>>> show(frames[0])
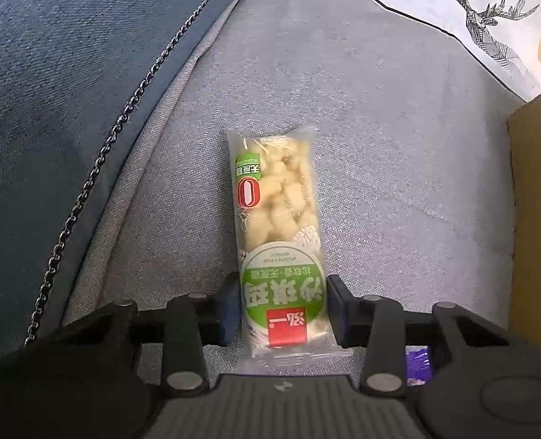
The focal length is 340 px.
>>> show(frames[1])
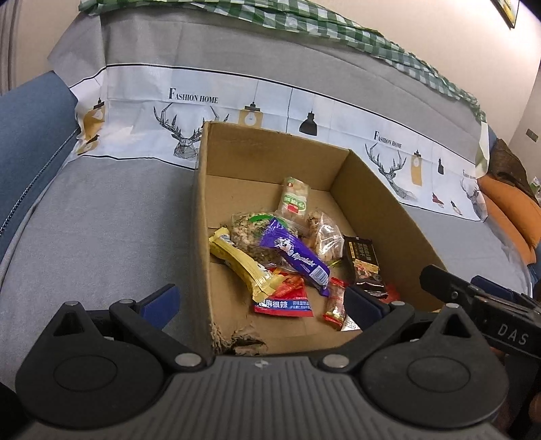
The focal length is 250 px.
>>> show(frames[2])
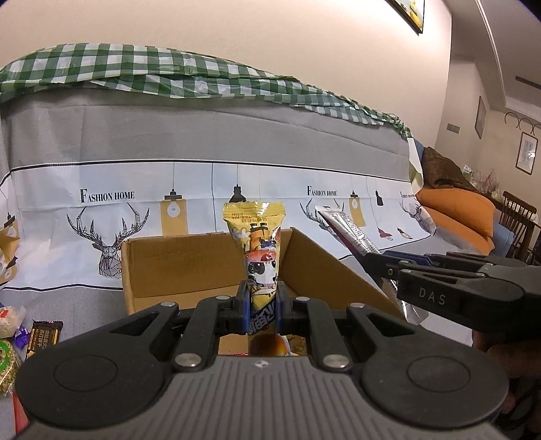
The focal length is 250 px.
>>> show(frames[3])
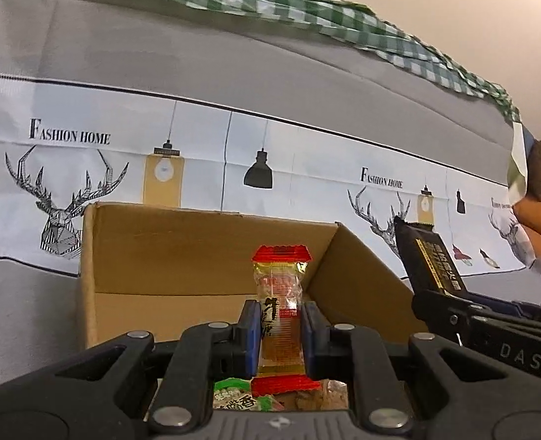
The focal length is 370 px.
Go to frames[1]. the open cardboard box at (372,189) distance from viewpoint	401 millimetres.
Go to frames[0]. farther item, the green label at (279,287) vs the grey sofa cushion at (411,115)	The grey sofa cushion.
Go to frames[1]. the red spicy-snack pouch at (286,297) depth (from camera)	280 millimetres.
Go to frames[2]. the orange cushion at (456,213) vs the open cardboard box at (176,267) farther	The orange cushion.
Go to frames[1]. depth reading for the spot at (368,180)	408 millimetres.
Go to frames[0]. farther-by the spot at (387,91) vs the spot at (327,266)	50 millimetres.
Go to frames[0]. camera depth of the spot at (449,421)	47 millimetres.
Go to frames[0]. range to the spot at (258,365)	158 millimetres.
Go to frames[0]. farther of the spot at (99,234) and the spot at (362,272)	The spot at (362,272).
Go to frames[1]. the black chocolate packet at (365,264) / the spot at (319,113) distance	493 millimetres.
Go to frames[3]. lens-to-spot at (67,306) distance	330 millimetres.
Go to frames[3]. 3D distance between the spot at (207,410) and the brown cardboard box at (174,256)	298 millimetres.
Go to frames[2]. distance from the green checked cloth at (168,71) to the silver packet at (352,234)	519 millimetres.
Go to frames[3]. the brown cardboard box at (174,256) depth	350 millimetres.
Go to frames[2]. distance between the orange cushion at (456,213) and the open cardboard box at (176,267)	1294 millimetres.
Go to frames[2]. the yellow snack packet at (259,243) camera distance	138 millimetres.
